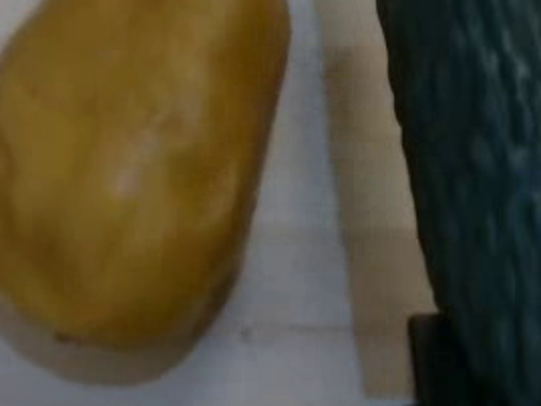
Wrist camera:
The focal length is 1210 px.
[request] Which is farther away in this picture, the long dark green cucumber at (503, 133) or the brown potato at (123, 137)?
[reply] brown potato
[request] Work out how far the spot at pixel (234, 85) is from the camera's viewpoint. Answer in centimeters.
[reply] 24.7
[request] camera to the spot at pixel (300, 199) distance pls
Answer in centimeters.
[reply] 28.3
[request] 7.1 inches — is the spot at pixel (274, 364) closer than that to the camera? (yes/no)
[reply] No
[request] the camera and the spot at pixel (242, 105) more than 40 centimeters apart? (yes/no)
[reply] No
